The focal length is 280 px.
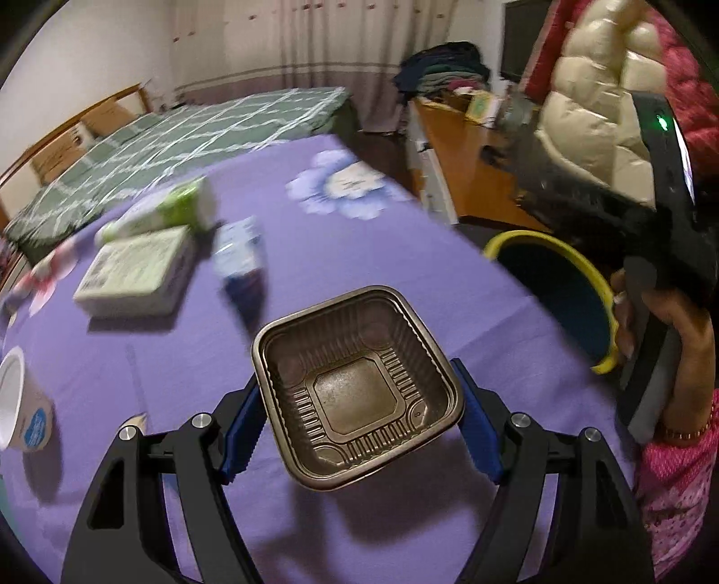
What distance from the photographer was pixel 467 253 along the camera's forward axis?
0.747ft

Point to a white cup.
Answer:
(18, 400)

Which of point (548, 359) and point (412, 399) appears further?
point (548, 359)

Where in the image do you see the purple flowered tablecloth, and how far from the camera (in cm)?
(360, 251), 23.0 cm

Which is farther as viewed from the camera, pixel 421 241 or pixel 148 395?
pixel 421 241

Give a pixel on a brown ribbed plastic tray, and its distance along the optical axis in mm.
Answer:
(360, 390), 107 mm

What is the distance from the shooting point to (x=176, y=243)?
0.19 m

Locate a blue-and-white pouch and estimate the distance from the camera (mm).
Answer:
(241,251), 210 mm

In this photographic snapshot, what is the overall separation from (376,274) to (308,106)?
1411mm

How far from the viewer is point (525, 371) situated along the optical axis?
159mm

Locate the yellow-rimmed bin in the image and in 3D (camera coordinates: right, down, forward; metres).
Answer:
(517,238), at (0.228, -0.082, 0.340)

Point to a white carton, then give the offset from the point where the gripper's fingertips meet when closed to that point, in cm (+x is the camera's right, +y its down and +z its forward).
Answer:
(135, 271), offset (-17.9, -5.5, 4.0)

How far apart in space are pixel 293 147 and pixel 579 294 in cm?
48.1

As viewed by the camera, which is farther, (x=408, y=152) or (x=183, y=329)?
(x=408, y=152)

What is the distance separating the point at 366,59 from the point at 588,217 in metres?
2.60

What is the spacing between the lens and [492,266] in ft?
0.71

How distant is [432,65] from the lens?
4.854ft

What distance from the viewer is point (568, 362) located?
0.518ft

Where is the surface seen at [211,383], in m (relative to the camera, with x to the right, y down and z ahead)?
(-0.092, 0.056, 0.152)

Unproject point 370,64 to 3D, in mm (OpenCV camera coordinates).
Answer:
(127, -2176, 1928)

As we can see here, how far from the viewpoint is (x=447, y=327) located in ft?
0.60

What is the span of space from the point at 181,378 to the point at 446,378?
163mm

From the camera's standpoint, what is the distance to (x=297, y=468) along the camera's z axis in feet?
0.24
